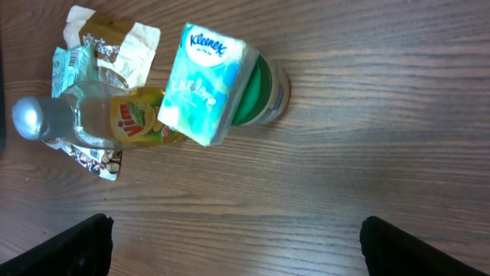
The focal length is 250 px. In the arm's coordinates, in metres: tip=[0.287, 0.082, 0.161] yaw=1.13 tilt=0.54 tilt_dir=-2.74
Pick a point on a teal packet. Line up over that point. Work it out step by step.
Teal packet: pixel (73, 60)
Where the gripper would land: (311, 159)
Error right in the image ≈ -0.288 m
Error up in the image ≈ 0.112 m
Image right, in the arm's axes = (cos(yaw), sin(yaw)) = (cos(1.13), sin(1.13)) = (0.427, 0.904)
Image up, in the arm's axes = (-sin(yaw), cos(yaw)) = (-0.904, 0.427)
Move = error right × image right + error up × image up = -0.288 × (0.427, 0.904) + 0.112 × (-0.904, 0.427) = (-0.224, -0.213) m
New position = tip + move = (0.287, 0.082) + (-0.224, -0.213) = (0.063, -0.131) m
Length of the move = √((-0.224)² + (-0.213)²) = 0.309 m
Lined up before moving (within 0.02 m)? 0.309 ≥ 0.02, so no
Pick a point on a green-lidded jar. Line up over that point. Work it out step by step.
Green-lidded jar: pixel (264, 100)
Where the gripper would land: (311, 159)
Error right in the image ≈ -0.027 m
Error up in the image ≈ 0.055 m
Image right, in the arm's axes = (cos(yaw), sin(yaw)) = (cos(1.13), sin(1.13)) = (0.427, 0.904)
Image up, in the arm's axes = (-sin(yaw), cos(yaw)) = (-0.904, 0.427)
Move = error right × image right + error up × image up = -0.027 × (0.427, 0.904) + 0.055 × (-0.904, 0.427) = (-0.061, -0.001) m
New position = tip + move = (0.287, 0.082) + (-0.061, -0.001) = (0.226, 0.081) m
Length of the move = √((-0.061)² + (-0.001)²) = 0.061 m
Lined up before moving (within 0.02 m)? 0.061 ≥ 0.02, so no
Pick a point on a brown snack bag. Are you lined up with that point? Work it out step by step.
Brown snack bag: pixel (125, 39)
Where the gripper would land: (311, 159)
Error right in the image ≈ -0.240 m
Error up in the image ≈ 0.143 m
Image right, in the arm's axes = (cos(yaw), sin(yaw)) = (cos(1.13), sin(1.13)) = (0.427, 0.904)
Image up, in the arm's axes = (-sin(yaw), cos(yaw)) = (-0.904, 0.427)
Move = error right × image right + error up × image up = -0.240 × (0.427, 0.904) + 0.143 × (-0.904, 0.427) = (-0.232, -0.156) m
New position = tip + move = (0.287, 0.082) + (-0.232, -0.156) = (0.055, -0.074) m
Length of the move = √((-0.232)² + (-0.156)²) = 0.280 m
Lined up (within 0.02 m)? 0.280 ≥ 0.02, so no
